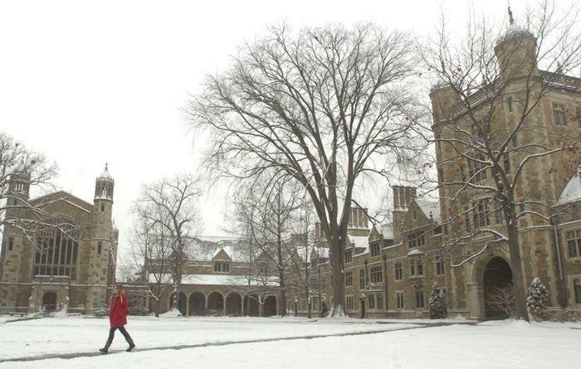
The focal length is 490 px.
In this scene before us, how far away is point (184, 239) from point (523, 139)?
35705 mm

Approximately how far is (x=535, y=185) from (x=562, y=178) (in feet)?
6.60

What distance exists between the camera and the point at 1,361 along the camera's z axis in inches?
334

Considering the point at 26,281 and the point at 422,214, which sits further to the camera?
the point at 26,281

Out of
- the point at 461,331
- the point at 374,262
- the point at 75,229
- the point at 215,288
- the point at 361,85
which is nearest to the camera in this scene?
the point at 461,331

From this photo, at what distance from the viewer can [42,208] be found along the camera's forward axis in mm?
35374

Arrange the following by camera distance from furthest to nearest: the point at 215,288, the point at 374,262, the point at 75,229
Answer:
the point at 215,288 → the point at 374,262 → the point at 75,229

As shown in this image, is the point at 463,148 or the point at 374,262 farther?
the point at 374,262

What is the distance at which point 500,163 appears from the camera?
99.0 ft

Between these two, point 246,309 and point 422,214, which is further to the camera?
point 246,309

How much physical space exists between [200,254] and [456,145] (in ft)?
169

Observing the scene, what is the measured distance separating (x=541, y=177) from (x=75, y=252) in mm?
45611

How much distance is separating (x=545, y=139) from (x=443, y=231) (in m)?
10.1

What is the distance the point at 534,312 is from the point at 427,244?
1508 cm

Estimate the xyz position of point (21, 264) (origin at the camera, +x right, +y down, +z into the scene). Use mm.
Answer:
(-27478, 8130, 49844)

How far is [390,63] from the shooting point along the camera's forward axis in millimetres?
25217

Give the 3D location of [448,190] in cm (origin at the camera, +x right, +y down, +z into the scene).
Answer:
(1105, 41, 3402)

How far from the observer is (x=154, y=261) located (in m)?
71.2

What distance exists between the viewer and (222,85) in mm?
25434

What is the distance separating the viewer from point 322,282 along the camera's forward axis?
6202 cm

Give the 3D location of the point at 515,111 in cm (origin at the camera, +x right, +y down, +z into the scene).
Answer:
(1321, -428, 2855)

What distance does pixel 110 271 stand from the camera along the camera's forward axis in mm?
77598

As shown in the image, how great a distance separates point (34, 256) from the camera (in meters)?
50.6
